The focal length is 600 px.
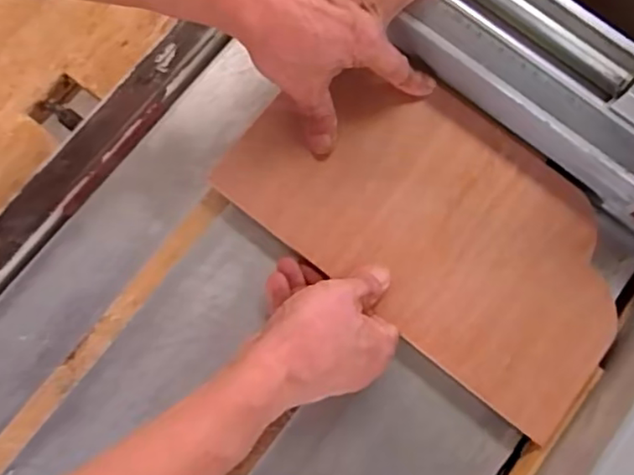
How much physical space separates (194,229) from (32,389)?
17.0cm

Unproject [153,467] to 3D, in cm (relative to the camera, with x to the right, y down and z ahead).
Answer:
(-8.6, 12.0, 32.3)

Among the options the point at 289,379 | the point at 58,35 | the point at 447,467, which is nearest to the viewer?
the point at 289,379

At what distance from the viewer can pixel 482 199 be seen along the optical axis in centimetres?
46.8

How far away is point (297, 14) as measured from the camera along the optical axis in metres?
0.393

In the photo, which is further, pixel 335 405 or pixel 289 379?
pixel 335 405

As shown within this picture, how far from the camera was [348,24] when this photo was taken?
1.339 ft

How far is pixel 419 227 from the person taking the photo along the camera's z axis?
463 mm

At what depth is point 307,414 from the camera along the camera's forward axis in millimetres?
472

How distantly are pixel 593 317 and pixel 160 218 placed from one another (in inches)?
13.26

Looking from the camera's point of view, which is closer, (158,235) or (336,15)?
(336,15)

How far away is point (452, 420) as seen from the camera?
1.521 ft

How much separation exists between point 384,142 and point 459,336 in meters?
0.158

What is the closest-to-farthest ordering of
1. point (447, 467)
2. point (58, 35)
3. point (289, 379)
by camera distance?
point (289, 379) < point (447, 467) < point (58, 35)

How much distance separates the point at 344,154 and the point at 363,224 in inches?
2.26

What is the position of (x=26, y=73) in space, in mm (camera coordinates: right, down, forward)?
(-251, -142, 509)

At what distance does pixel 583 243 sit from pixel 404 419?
0.627 feet

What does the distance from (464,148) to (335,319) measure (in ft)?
0.601

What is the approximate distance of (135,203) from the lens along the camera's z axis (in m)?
0.482

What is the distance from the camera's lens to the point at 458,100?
0.482 meters

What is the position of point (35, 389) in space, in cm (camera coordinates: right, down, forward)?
(-21.3, 11.5, 46.2)

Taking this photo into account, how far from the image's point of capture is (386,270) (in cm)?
45.7

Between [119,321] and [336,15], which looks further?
[119,321]
